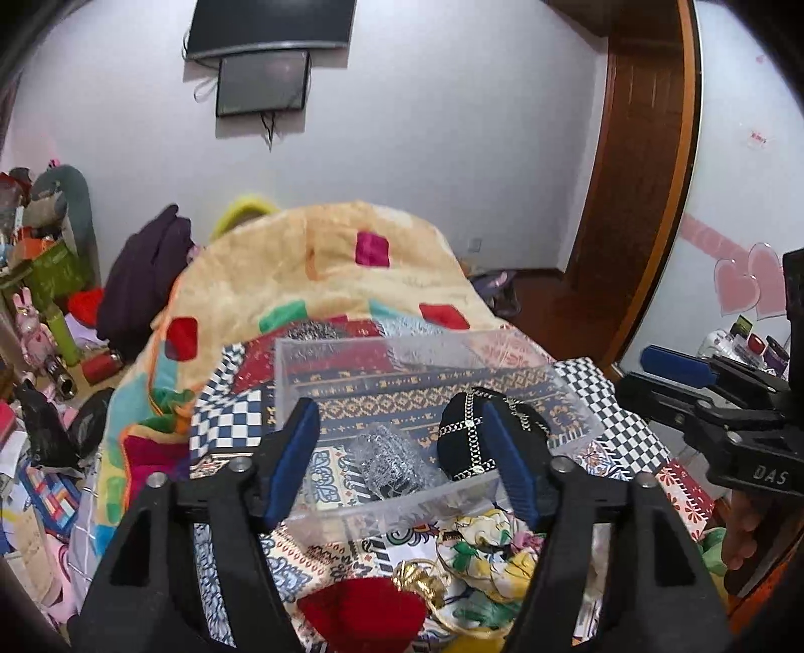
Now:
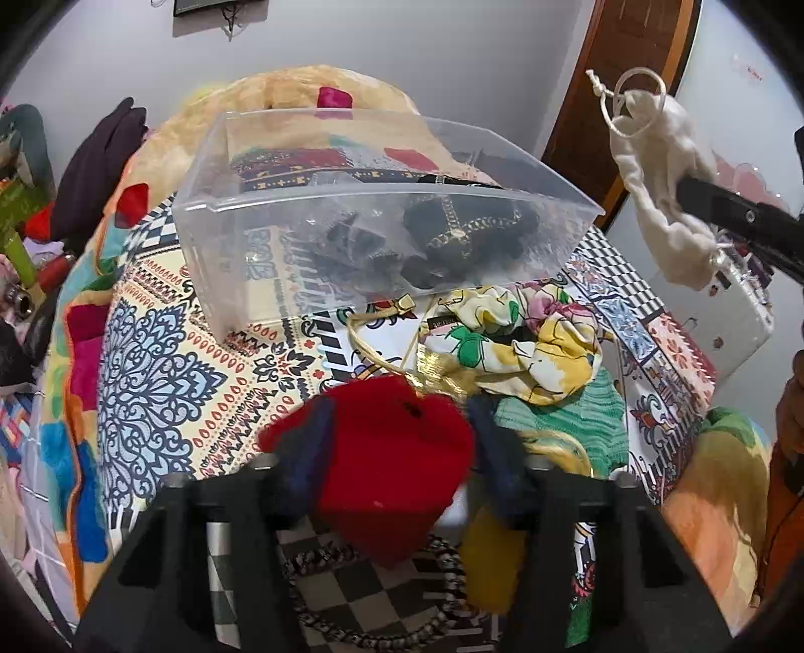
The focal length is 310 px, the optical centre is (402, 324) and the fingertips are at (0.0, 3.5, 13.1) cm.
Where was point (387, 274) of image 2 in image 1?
[424, 506]
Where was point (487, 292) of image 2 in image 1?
[492, 516]
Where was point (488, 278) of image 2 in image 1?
[499, 500]
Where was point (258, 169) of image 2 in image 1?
[310, 369]
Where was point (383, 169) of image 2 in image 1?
[421, 365]
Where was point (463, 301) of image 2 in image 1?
[469, 525]
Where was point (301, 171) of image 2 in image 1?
[349, 379]
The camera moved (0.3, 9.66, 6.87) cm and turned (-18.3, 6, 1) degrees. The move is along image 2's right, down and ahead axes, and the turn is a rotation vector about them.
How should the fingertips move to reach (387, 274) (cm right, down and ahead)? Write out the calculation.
Match in image 1: (424, 506)
Lens distortion: too large to triangulate
Depth by eye ~ 15.6 cm
Right of the camera = (x - centre x) * depth / focal length = (387 - 402) * 15.6 / 310 = -0.8 cm
Down from the camera = (y - centre y) * depth / focal length = (274 - 324) * 15.6 / 310 = -2.5 cm
Offset = (right, down, depth) - fingertips = (-0.8, -2.5, 15.6) - (0.0, 3.5, 13.1) = (-0.8, -6.0, 2.5) cm
Between the fingers? no
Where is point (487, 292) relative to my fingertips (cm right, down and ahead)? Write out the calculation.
Match in image 1: (492, 516)
Lens distortion: too large to triangulate
Depth by eye ~ 16.2 cm
Right of the camera ~ 4.6 cm
Down from the camera ~ -1.7 cm
Offset = (right, down, depth) - fingertips = (4.6, -1.7, 16.2) - (0.0, 3.5, 13.1) = (4.6, -5.2, 3.1) cm
Between the fingers? no
